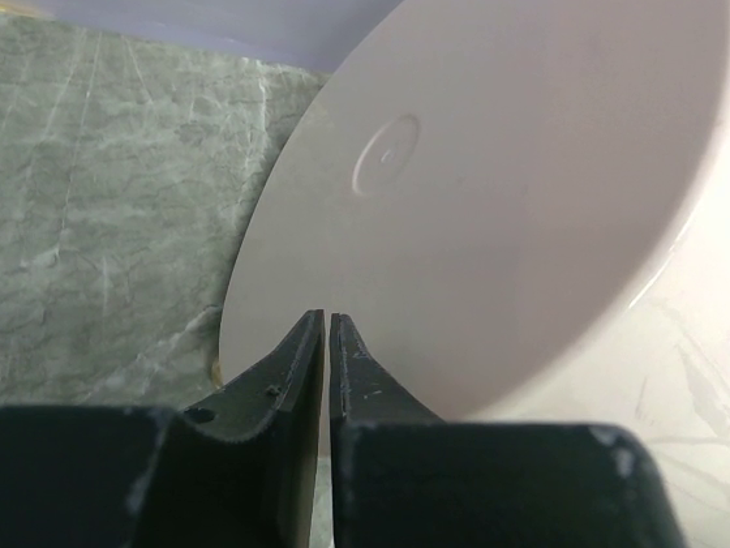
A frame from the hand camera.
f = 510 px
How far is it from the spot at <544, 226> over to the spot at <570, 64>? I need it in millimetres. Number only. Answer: 52
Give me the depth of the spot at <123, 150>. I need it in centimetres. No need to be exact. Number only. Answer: 26
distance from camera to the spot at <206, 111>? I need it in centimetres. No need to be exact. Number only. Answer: 30
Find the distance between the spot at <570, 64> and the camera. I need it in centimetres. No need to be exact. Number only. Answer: 15
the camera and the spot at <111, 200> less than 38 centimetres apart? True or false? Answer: true
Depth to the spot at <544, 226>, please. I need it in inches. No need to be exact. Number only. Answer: 5
